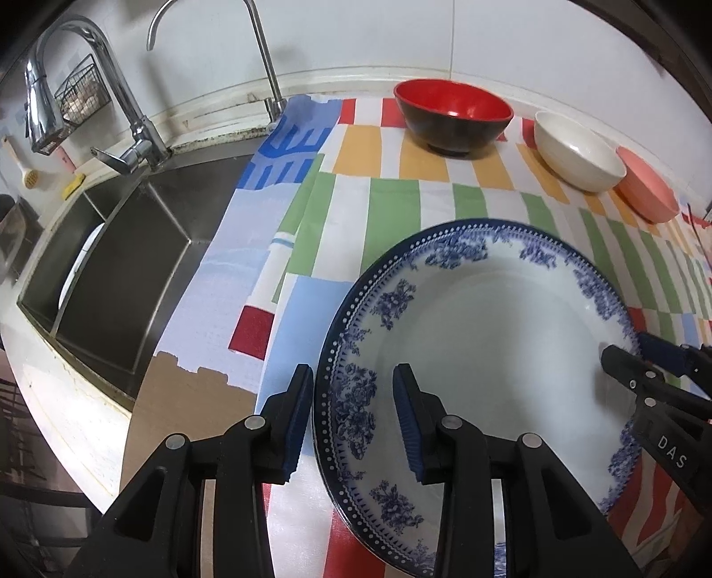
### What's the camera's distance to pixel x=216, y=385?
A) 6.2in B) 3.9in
A)

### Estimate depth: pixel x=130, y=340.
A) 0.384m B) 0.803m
A)

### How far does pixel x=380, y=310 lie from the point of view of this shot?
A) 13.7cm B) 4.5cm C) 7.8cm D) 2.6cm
A)

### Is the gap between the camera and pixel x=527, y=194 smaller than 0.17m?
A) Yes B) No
B)

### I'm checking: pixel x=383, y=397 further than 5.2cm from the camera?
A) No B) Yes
B)

